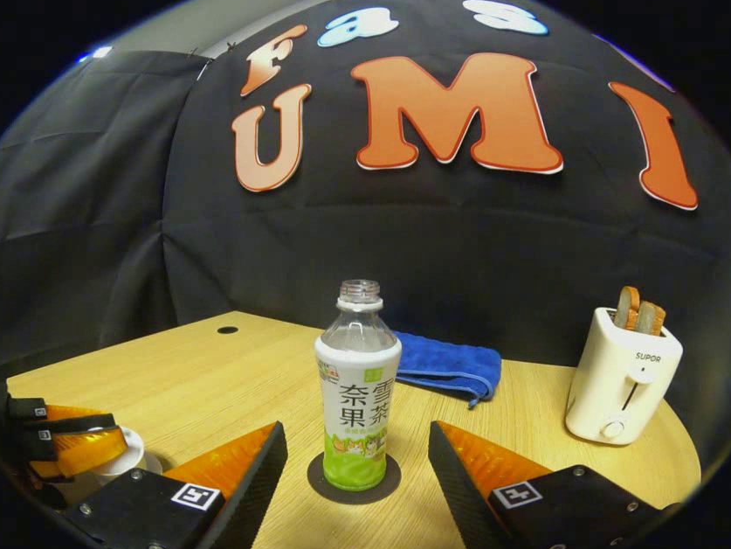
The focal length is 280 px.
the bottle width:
43 mm
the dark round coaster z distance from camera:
200 mm
